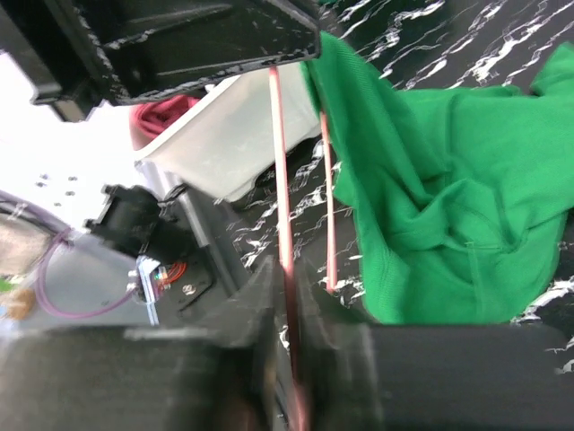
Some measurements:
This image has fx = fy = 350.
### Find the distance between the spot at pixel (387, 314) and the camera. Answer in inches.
11.4 in from the camera.

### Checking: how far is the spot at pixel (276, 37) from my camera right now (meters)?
I'd say 0.133 m.

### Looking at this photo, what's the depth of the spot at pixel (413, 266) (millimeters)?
Estimated at 338 mm.

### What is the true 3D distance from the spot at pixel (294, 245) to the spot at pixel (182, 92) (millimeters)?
Approximately 321 mm.

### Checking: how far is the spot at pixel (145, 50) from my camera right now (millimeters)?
Close to 134 mm.

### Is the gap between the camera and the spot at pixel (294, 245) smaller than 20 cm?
no

